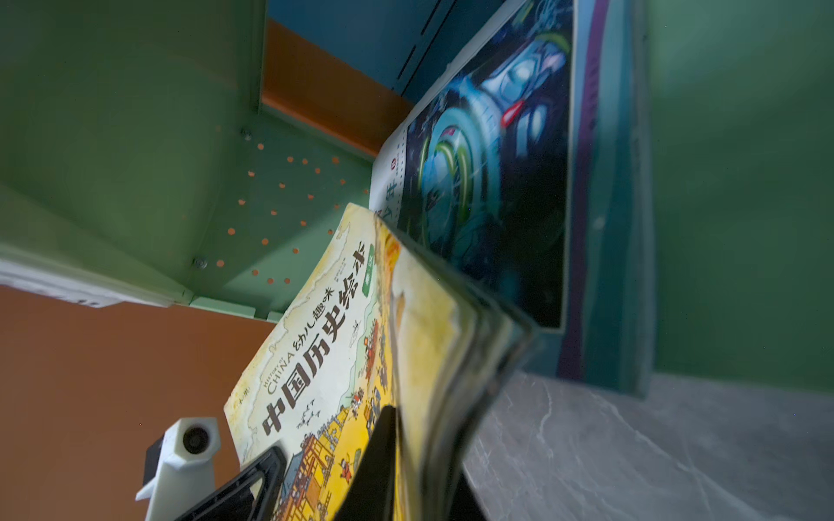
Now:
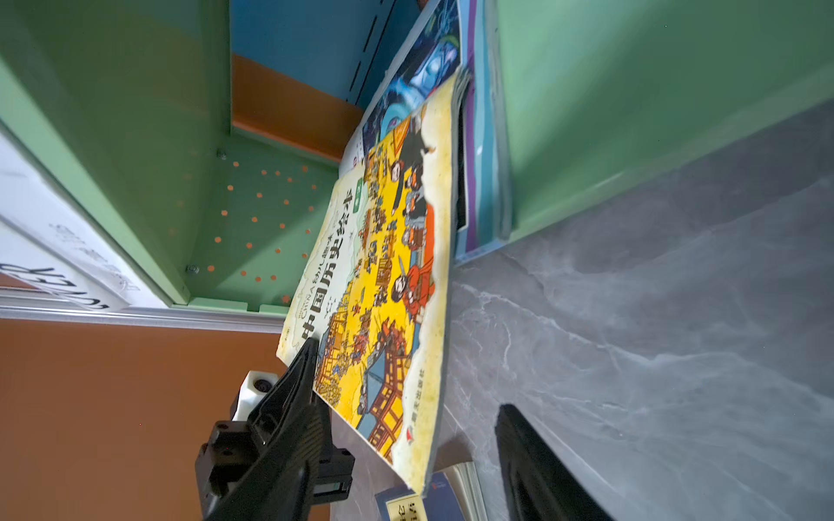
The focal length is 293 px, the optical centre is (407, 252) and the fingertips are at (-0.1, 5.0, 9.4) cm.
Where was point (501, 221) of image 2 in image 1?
[635, 360]
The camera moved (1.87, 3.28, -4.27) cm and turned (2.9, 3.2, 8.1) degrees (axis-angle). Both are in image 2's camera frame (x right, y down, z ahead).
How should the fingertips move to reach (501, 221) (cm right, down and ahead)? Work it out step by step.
Same point in image 1: (635, 360)
Lens distortion: small
With the camera's turn undone = (635, 360) rotated by (-2.9, -3.2, -8.1) degrees = (627, 341)
Shift in x = 627 - 501 = 126 px
Pixels from centre = 627 - 407 = 220 px
Depth = (focal length · move right - pixels from centre · move ahead) / shift = (293 · 1.87 - 220 · (-4.27)) / 126 = (547.91 - (-939.4)) / 126 = 1487.31 / 126 = 11.8 cm
Right of the camera = (x - centre x) · depth / focal length = (501 - 407) · 11.8 / 293 = 3.8 cm
Down from the camera = (y - centre y) · depth / focal length = (221 - 252) · 11.8 / 293 = -1.2 cm
Offset = (right, down, depth) - fingertips = (3.8, -1.2, 11.8) - (-0.1, 5.0, 9.4) = (3.9, -6.2, 2.4) cm
Would the fingertips close on that exact spot? no
